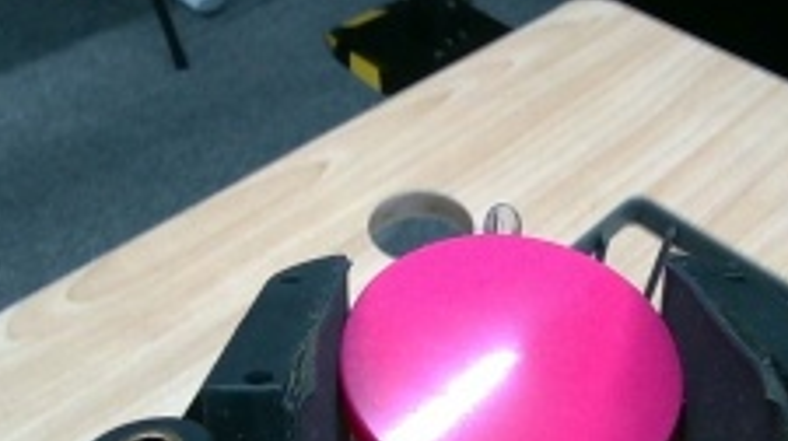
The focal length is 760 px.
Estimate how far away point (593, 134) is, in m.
0.414
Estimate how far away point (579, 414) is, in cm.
8.2
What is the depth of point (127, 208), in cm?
125.8
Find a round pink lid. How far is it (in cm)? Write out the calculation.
Pixel: (506, 355)
Opposite edges: (344, 381), (681, 381)
Apparent size = 681 − 344 = 337 px
Real size ≈ 3.8 cm
Depth = focal length × real size ÷ apparent size = 760 × 3.8 ÷ 337 = 8.6 cm
